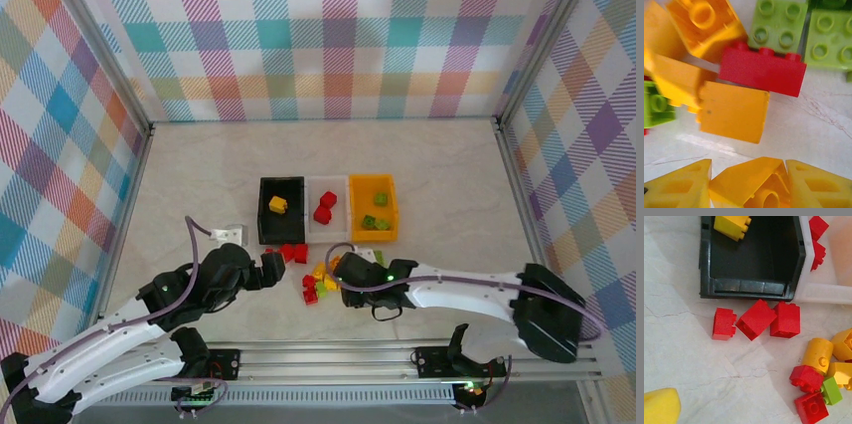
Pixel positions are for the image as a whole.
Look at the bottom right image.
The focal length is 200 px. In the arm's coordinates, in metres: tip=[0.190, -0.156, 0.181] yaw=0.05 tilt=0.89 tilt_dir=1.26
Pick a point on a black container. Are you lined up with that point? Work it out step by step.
Black container: pixel (750, 288)
Spot straight below the gripper: (721, 397)
Offset right in the picture: about 0.016 m
Offset up in the picture: about 0.128 m
Picture right, in the arm's axes = (cos(yaw), sin(yaw)) = (cos(0.05), sin(0.05)) = (0.999, 0.050)
Picture up, in the arm's axes = (-sin(yaw), cos(yaw)) = (-0.050, 0.999)
Move = offset right * picture right + offset up * picture up = 0.016 * (0.999, 0.050) + 0.128 * (-0.050, 0.999) = (0.010, 0.129) m
Goal = tip + move = (0.190, -0.156) + (0.010, 0.129) = (0.200, -0.027) m
Distance to move = sqrt(0.010^2 + 0.129^2) = 0.129 m
Lined up (within 0.02 m)? 0.129 >= 0.02, so no
